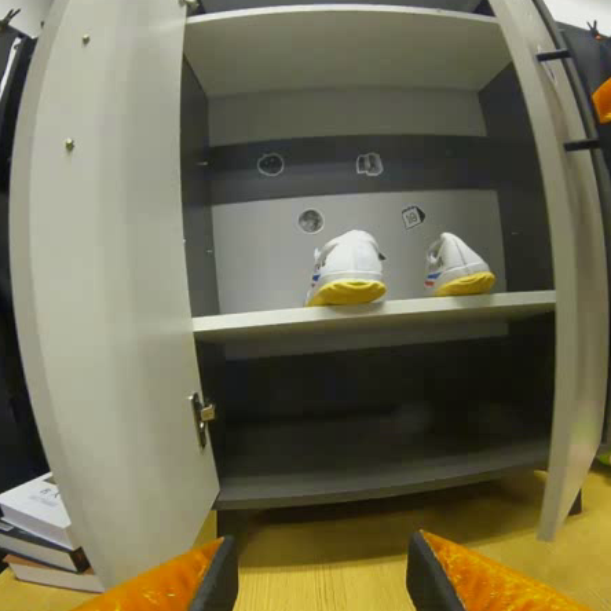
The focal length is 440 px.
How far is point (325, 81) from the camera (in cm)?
60.9
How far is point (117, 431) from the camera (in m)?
0.249
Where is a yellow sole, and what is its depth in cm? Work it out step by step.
Position in the image: (344, 292)
Edge pixels: (313, 293), (385, 290)
Span in pixels = √((385 − 313)² + (293 − 290)²) = 72 px
True span ≈ 6.8 cm
Distance from the camera = focal length × true span ÷ span in pixels = 440 × 6.8 ÷ 72 = 41.6 cm
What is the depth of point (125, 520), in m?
0.236
